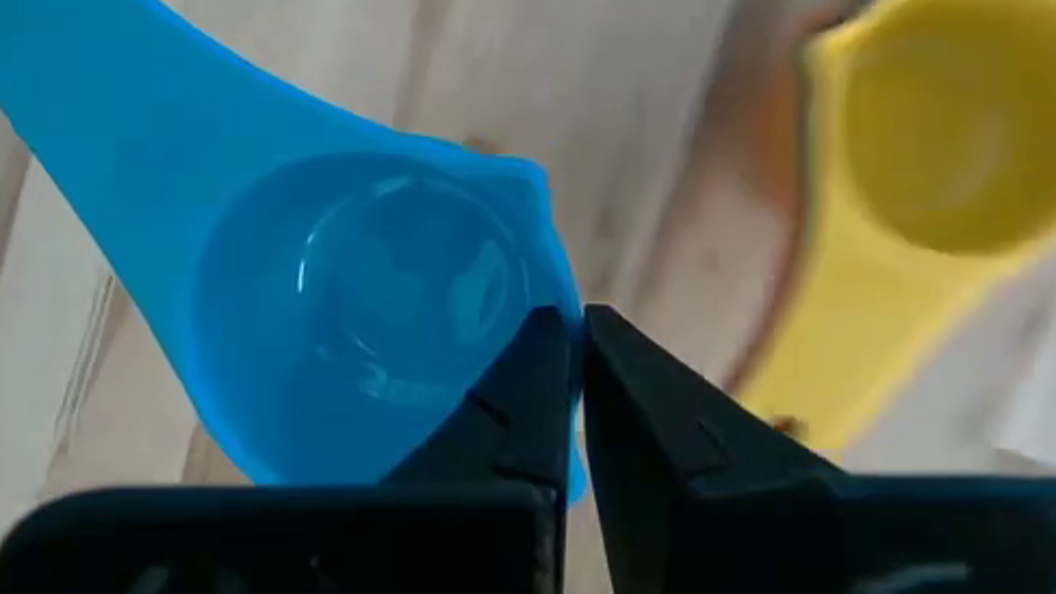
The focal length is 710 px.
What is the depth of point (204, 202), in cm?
10.1
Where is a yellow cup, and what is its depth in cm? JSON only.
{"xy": [976, 128], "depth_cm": 19.4}
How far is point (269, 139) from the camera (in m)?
0.099
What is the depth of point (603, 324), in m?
0.099
